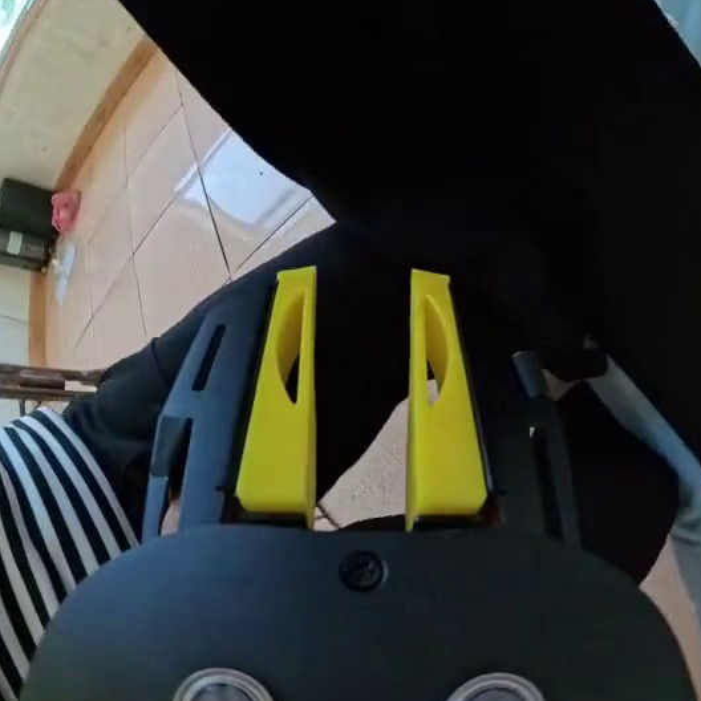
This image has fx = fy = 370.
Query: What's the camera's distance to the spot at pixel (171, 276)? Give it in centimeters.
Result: 138.0 cm
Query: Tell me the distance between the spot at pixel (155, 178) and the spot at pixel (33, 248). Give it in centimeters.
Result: 179.5 cm
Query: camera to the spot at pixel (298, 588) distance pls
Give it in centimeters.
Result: 4.9 cm
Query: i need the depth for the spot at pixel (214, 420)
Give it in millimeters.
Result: 76 mm
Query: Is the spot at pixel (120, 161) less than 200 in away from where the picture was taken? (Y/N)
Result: Y
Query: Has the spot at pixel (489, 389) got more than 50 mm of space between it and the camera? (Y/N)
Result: Y
